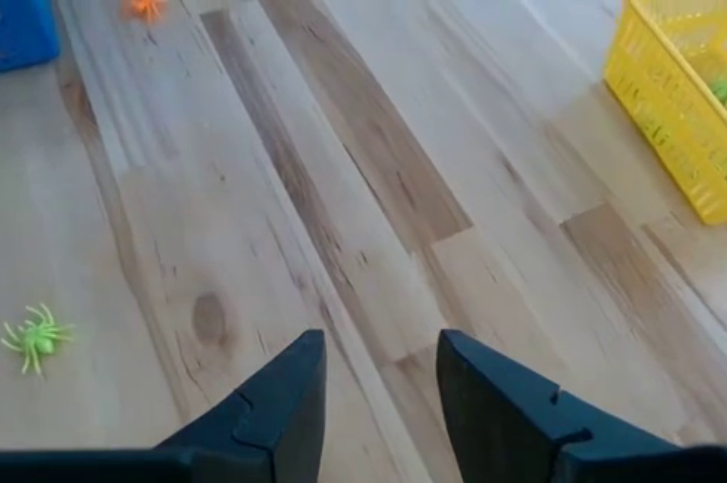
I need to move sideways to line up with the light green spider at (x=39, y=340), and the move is 0.161 meters to the left.
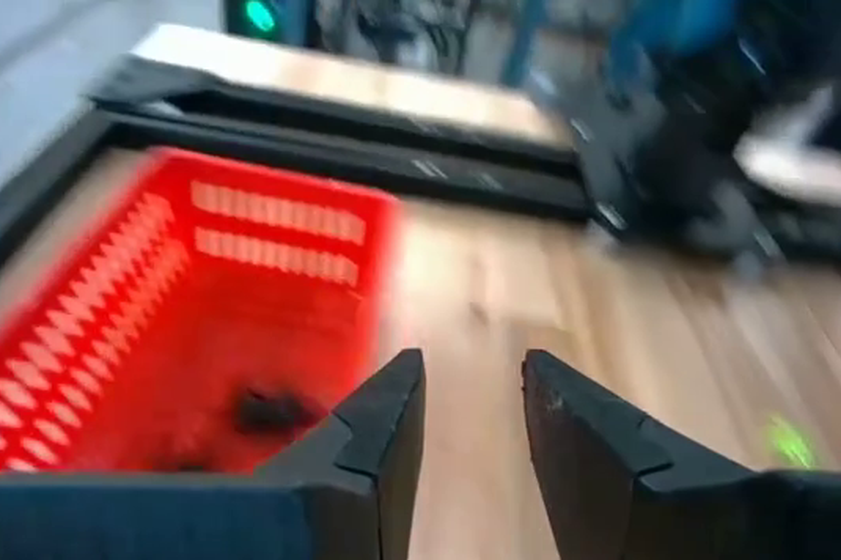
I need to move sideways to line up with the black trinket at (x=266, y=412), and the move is 0.076 meters to the left.
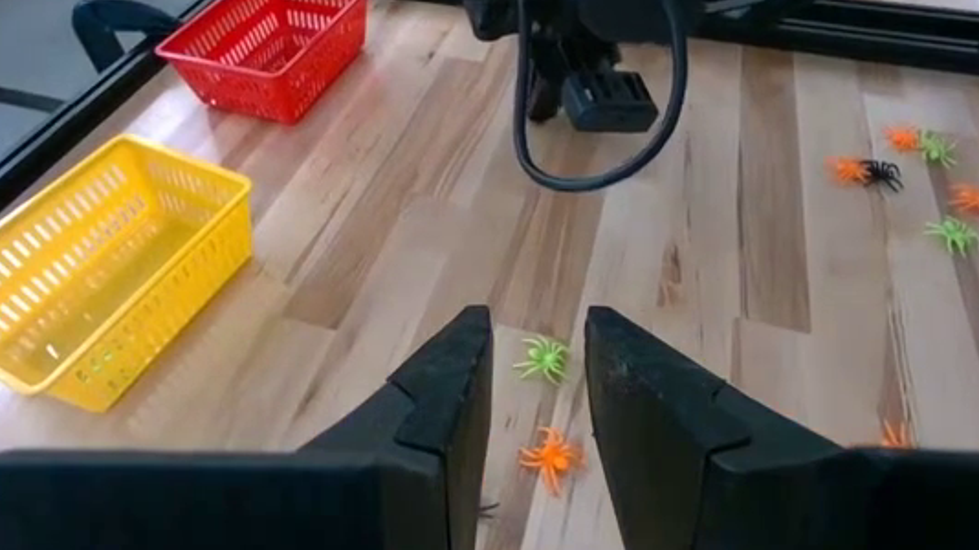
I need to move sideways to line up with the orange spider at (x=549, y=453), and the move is 0.019 meters to the right.
